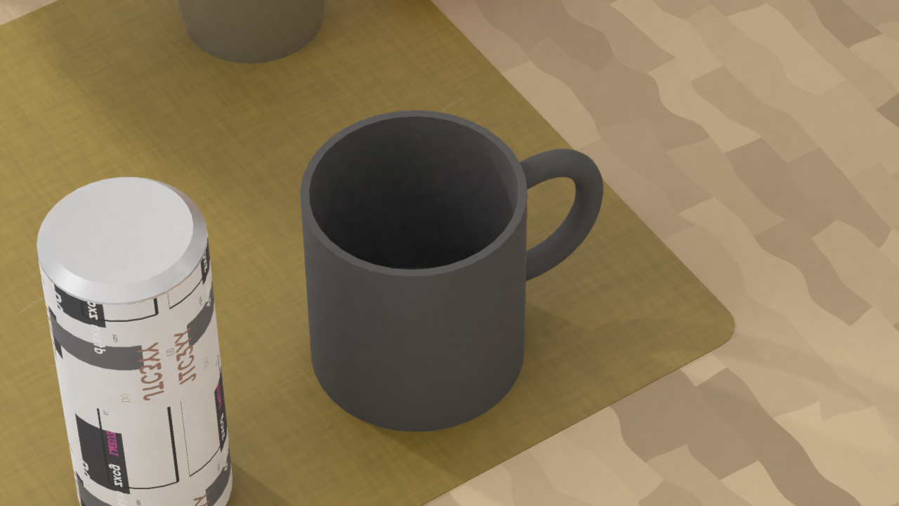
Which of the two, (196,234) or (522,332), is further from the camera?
(522,332)

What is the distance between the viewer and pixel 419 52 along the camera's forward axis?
116.6cm

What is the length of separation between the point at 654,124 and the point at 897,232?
0.104 meters

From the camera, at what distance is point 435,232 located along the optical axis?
1.070 m

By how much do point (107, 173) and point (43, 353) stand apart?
0.090m

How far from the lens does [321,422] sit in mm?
1042

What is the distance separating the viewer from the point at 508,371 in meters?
1.041

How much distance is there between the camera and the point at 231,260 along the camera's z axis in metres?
1.093

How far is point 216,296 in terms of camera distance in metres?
1.081

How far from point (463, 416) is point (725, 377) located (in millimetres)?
96

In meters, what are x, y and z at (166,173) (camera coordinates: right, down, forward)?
(-0.107, -0.030, 1.123)

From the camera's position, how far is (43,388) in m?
1.053

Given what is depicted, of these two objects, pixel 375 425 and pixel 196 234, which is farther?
pixel 375 425

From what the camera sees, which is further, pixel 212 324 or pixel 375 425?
pixel 375 425

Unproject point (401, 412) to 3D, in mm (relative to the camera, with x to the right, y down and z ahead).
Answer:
(-17, 56, 1032)

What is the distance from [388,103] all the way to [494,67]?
4.5 cm

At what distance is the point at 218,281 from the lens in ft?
3.564
